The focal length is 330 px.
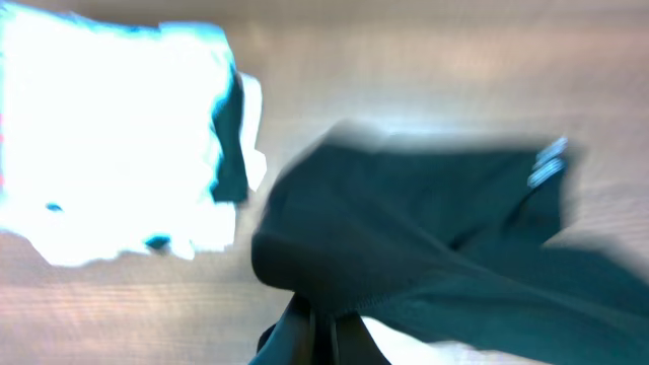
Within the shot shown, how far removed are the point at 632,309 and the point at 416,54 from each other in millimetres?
449

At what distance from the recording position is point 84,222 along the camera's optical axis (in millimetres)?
335

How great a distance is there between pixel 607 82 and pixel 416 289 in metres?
0.434

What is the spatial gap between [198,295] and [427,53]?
477 millimetres

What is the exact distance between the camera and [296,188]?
44.7 cm

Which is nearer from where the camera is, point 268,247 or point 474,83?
point 268,247

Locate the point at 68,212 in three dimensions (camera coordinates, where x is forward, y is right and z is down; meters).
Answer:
(0.348, -0.275, 0.031)

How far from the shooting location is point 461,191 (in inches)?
17.68

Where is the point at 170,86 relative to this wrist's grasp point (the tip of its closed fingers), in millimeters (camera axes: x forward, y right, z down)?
(241, -158, -133)

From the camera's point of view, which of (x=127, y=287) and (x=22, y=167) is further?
(x=127, y=287)

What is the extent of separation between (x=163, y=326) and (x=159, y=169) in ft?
0.729

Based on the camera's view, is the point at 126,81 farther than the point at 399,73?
No

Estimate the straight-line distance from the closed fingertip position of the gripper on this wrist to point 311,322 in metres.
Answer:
0.024

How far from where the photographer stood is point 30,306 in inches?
16.65

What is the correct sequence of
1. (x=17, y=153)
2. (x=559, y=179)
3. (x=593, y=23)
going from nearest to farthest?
(x=17, y=153) → (x=559, y=179) → (x=593, y=23)

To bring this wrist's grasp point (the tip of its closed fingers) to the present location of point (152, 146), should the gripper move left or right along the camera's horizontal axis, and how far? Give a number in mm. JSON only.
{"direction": "left", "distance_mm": 174}

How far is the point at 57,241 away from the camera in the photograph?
383 millimetres

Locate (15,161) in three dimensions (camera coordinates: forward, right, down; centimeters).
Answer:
(33.3, -31.6, -2.2)

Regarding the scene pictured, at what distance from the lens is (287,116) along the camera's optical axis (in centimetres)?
47.8

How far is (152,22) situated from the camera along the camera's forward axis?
0.502 meters

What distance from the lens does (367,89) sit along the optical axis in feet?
1.598

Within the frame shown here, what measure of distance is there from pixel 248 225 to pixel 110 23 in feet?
1.258

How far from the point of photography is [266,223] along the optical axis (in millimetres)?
437

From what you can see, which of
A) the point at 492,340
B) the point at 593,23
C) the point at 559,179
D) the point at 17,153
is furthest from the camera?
the point at 593,23

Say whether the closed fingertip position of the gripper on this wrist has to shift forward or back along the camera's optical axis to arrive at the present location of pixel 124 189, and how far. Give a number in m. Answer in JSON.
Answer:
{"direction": "forward", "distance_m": 0.231}

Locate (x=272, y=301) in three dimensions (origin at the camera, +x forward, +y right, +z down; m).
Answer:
(0.428, -0.069, 0.153)

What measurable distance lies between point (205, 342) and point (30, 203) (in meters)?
0.253
